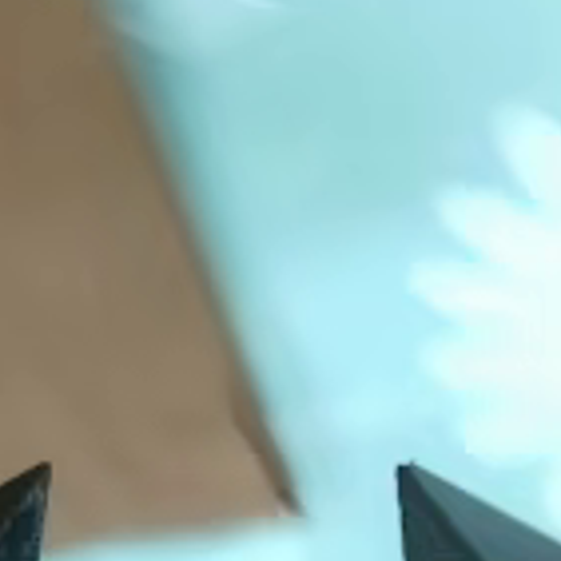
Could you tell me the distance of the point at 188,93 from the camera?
9.61 inches

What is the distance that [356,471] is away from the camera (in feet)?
0.849

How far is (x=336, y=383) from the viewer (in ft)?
0.831

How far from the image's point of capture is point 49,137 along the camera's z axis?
0.864 feet

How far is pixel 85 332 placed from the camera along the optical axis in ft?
0.918

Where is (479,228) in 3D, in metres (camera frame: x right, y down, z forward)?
(0.048, -0.012, 0.226)

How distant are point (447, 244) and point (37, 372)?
14.1 cm

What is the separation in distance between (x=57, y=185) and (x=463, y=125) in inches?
4.67

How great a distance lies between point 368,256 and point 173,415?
8.2 centimetres

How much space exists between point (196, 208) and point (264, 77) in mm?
41

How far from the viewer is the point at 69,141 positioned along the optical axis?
0.857 feet

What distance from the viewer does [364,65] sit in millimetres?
226

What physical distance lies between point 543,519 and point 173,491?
0.111 meters

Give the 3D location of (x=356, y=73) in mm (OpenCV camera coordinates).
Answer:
(18, -51, 228)

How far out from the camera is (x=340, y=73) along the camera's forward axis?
22.9 cm

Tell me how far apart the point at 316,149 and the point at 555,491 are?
10.7cm

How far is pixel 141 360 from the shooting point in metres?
0.275

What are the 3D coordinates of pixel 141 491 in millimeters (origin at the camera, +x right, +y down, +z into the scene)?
(-45, 68, 291)
